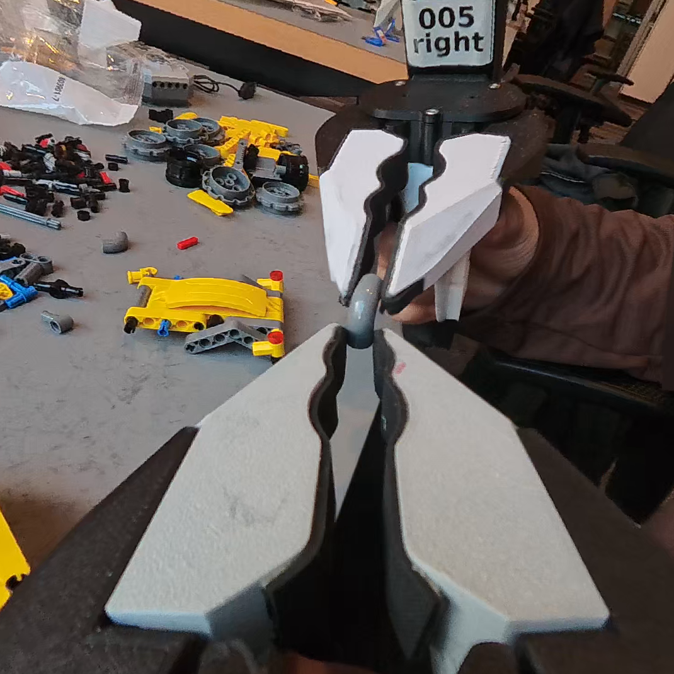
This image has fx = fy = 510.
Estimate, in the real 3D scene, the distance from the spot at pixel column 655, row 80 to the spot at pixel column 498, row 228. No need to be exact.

616 cm

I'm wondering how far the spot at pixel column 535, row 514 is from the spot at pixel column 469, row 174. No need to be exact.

13 cm

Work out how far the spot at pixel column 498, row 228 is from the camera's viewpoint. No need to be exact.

23 cm

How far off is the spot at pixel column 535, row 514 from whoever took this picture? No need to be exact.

7 cm

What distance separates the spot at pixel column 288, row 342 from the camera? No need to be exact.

29 cm

